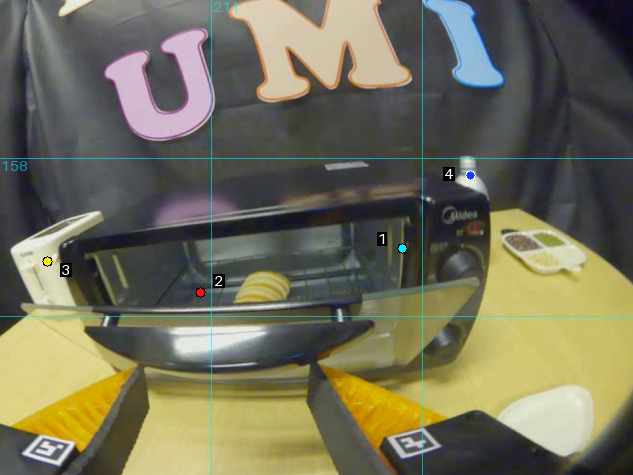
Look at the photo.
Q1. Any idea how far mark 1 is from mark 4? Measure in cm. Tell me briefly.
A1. My estimate is 29.7 centimetres.

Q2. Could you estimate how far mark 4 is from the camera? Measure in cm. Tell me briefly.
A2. That's 43.5 centimetres.

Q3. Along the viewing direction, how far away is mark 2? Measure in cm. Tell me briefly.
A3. Mark 2 sits about 39.1 centimetres away.

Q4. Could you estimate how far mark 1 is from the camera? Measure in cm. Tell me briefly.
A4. Somewhere near 22.9 centimetres.

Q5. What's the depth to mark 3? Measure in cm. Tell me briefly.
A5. Depth: 37.0 centimetres.

